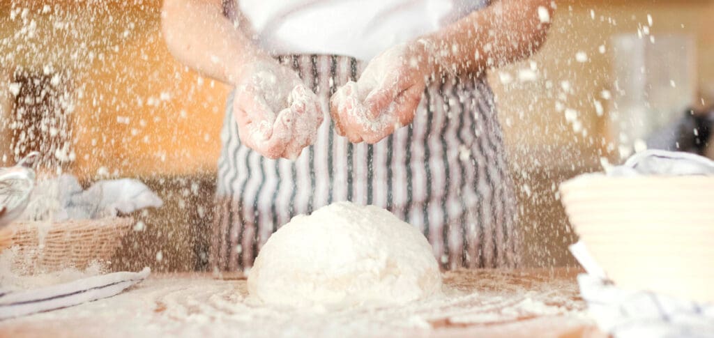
Between the raw bread dough at (345, 260) and the white cloth at (88, 200), the one closer to the camera is the raw bread dough.
Going straight from the white cloth at (88, 200) to the raw bread dough at (345, 260) covers 60.7 centimeters.
The spot at pixel (615, 189) lies at roughly 82.8 centimeters from the camera.
Seen from the camera, the spot at pixel (15, 189) lies at a depth of 95.6 centimeters.
The spot at pixel (462, 86) has a depth from the camera of 136.3 centimeters.
In the real scene, the spot at pixel (615, 189) and the spot at pixel (330, 275) are separated by 28.8 centimeters, point to point.
The range from the camera to the spot at pixel (330, 275) is 92.8 centimeters.
